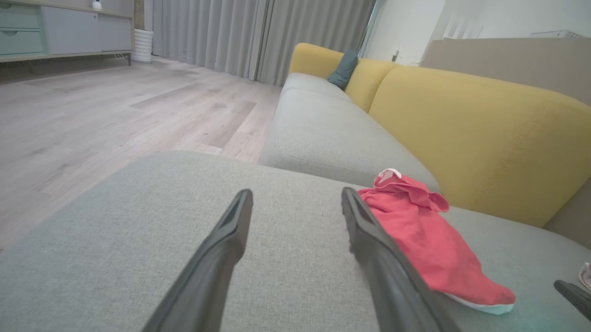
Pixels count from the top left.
How far is pixel (364, 45) from me, looking through this camera in m? Number only.
3.174
What is the true 3D distance from pixel (468, 176) to pixel (530, 292) in m? Number only.
0.450
Tell me how far into the scene pixel (425, 173) sits, measured from the camera. In m, please. Number only.
0.728
Which is farther away in this picture, pixel (270, 65) or pixel (530, 292)?
pixel (270, 65)
How far would I have to move to get from pixel (425, 173) to pixel (364, 45) in a straight line in m? Number only.
3.115
Which is nearer in depth, pixel (217, 132) or pixel (468, 176)?
pixel (468, 176)
Camera-to-pixel (506, 240) range in m? Number only.
0.407
How much is the distance from pixel (217, 132) to pixel (270, 65) in m? Number only.
2.450
